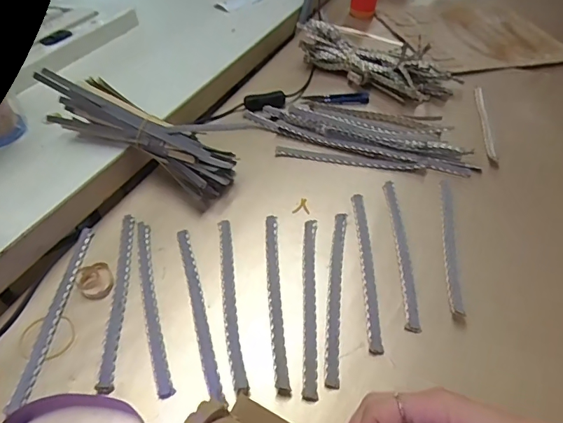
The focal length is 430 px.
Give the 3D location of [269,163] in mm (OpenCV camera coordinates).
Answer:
(-15, -62, 555)

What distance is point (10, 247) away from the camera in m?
0.42

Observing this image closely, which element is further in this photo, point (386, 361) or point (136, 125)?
point (136, 125)

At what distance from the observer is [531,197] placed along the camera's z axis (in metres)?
0.57

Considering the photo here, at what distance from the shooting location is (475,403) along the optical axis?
0.831 feet

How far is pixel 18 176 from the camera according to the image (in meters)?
0.48

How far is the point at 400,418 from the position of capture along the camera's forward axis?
25.1cm

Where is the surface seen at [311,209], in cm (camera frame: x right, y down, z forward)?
(3.5, -0.2, 50.0)

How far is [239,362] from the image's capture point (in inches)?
14.47

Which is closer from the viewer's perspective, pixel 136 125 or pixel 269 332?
pixel 269 332

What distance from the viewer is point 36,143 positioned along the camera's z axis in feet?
1.72

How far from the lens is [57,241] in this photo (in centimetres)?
44.8

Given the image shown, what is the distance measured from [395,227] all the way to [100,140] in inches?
14.28

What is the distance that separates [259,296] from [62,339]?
0.18 m

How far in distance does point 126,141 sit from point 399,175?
333 millimetres

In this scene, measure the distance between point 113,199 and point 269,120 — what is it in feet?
0.77

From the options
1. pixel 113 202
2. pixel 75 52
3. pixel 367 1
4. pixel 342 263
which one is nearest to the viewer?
pixel 342 263

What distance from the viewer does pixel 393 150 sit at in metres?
0.56

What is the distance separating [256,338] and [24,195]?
0.974 ft

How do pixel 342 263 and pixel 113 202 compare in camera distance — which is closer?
pixel 342 263

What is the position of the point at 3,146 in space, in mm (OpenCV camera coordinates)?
(-333, -77, 517)

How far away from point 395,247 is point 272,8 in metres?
0.60

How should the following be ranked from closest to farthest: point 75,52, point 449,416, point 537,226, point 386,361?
point 449,416 < point 386,361 < point 537,226 < point 75,52
